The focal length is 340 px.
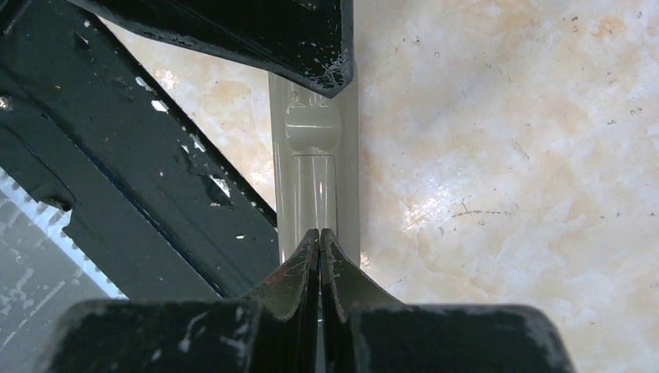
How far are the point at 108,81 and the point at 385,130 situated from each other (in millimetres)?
173

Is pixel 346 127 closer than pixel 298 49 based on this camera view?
No

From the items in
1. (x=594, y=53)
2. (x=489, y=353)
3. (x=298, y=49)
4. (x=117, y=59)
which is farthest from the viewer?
(x=117, y=59)

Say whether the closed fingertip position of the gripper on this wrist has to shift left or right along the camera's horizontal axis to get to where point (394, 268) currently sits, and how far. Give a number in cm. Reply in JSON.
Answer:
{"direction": "right", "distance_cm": 4.6}

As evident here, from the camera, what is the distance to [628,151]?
0.19m

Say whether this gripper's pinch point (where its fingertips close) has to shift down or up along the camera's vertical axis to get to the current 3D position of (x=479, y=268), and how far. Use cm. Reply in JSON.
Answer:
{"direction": "down", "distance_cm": 3.0}

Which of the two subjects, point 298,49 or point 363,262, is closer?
point 298,49

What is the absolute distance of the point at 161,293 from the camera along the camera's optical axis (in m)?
0.23

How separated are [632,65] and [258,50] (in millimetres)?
203

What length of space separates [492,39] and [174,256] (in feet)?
0.77

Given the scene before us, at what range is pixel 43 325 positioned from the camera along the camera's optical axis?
0.794ft

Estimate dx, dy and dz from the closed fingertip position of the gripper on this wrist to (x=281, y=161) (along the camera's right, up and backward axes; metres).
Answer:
(-0.024, 0.036, -0.046)

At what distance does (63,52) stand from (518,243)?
0.999ft

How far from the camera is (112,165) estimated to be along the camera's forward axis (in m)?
0.22

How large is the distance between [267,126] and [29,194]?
6.63 inches

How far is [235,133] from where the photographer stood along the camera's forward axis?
0.21 metres

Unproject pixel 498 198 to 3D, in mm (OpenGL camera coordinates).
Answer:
(101, -6, -201)

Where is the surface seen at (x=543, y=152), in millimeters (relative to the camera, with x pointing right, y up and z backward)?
(124, 21, -193)

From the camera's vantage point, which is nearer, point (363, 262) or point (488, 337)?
point (488, 337)

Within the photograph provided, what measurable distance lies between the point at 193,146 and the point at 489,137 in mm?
179

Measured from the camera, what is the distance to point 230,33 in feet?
0.30

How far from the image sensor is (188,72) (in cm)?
20.2

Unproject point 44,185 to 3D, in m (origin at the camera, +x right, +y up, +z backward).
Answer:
(-0.187, 0.002, -0.218)

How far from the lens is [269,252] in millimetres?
220

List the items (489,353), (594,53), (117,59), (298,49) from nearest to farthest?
(489,353) → (298,49) → (594,53) → (117,59)

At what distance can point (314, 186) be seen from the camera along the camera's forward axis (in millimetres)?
187

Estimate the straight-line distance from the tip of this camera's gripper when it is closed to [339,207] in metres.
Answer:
0.05
